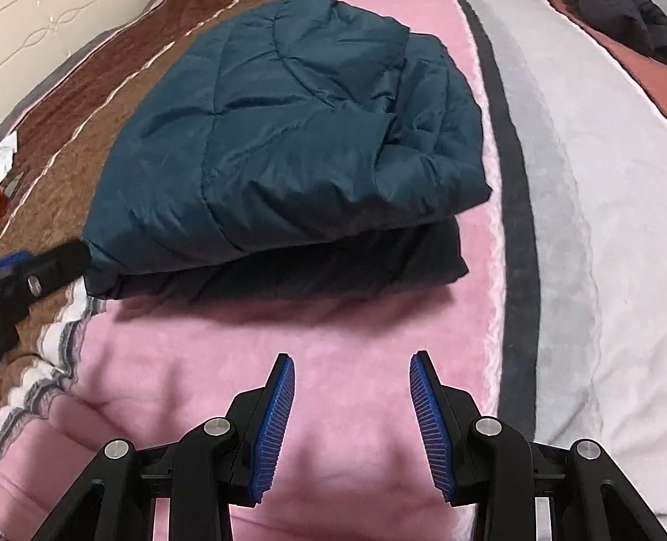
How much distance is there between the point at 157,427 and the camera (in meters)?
0.21

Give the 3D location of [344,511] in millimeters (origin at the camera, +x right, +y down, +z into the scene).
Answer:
(4, 147, 177)

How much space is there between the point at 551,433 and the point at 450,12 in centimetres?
78.0

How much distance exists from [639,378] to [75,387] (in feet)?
1.54

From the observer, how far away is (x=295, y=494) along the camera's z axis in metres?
0.18

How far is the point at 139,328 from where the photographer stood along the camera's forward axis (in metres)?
0.26

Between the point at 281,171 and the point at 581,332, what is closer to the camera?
the point at 281,171

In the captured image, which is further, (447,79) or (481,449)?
(447,79)

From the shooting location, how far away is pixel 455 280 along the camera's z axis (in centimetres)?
21.8

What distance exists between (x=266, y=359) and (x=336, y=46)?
0.23 m

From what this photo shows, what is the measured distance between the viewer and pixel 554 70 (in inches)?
15.65

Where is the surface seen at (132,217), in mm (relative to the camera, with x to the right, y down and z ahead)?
(-123, -33, 185)

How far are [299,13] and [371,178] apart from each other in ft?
0.65

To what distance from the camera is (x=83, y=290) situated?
0.29 m

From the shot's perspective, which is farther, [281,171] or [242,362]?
[242,362]

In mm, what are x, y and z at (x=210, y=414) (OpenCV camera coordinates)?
(-86, 98, 215)

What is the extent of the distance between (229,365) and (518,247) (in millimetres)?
235

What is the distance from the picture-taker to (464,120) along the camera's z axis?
183mm

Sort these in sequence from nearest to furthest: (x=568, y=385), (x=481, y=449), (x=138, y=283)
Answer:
(x=481, y=449) < (x=568, y=385) < (x=138, y=283)

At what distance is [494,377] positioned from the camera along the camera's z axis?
197 mm

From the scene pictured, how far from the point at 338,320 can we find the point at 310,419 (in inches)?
2.79

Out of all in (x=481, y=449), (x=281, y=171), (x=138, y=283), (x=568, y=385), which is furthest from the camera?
(x=138, y=283)

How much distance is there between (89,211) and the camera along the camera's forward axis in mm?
207
